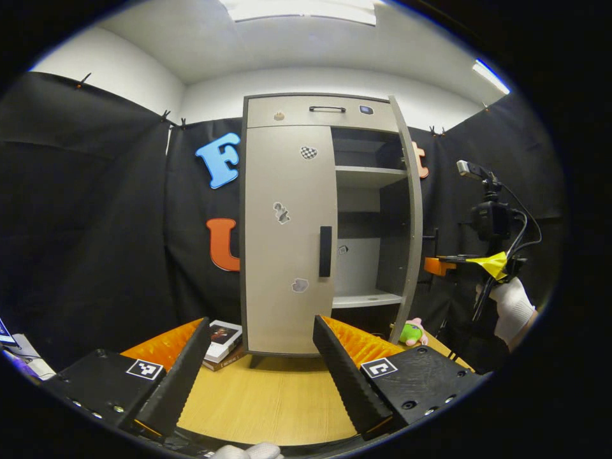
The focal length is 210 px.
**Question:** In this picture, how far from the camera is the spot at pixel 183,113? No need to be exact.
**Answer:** Close to 1.11 meters.

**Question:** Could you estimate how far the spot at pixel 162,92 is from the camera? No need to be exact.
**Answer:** Depth: 0.90 meters.

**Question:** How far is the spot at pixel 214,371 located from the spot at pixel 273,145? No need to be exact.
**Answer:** Close to 0.93 meters.

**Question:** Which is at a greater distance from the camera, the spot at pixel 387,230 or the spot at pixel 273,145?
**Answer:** The spot at pixel 387,230 is farther.

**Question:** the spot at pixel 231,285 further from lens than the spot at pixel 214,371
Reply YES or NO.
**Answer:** YES

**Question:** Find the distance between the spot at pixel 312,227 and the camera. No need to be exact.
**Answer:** 0.53 meters, roughly.

